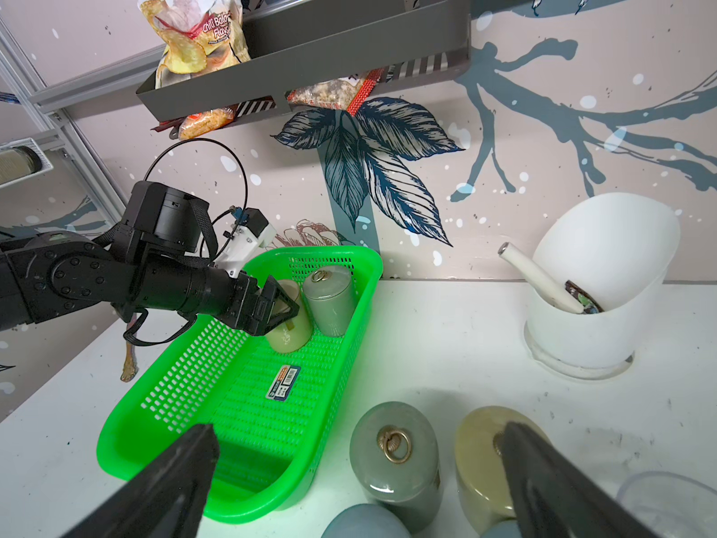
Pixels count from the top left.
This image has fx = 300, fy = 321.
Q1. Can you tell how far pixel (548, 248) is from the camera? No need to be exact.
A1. Its depth is about 15 inches.

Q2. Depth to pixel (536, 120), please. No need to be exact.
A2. About 17 inches.

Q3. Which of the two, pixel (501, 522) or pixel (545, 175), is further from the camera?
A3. That would be pixel (545, 175).

